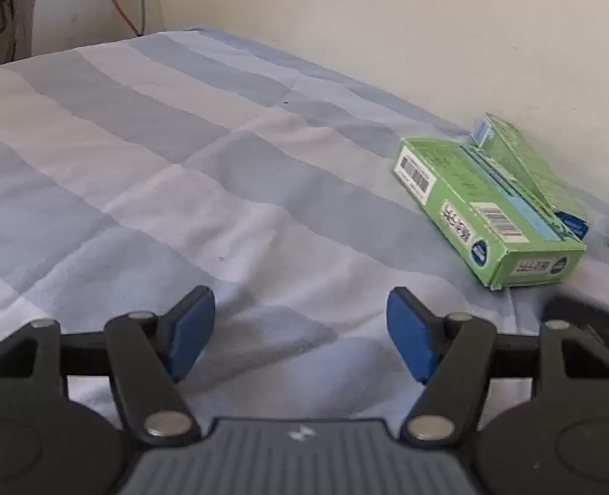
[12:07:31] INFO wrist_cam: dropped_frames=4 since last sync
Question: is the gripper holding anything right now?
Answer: No, it's empty.

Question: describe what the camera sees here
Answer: A black gripper with blue finger pads is over a blue-grey and white striped cloth, with green boxes lying near a pale wall.

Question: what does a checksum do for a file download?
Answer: It lets you check that the file arrived without being corrupted or changed.

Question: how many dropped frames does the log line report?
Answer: 4 frames

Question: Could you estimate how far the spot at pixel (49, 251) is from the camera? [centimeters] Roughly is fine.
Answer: 16 cm

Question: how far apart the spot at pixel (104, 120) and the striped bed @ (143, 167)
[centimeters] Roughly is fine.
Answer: 6 cm

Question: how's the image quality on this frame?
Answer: It's evenly lit and usable but a bit soft.

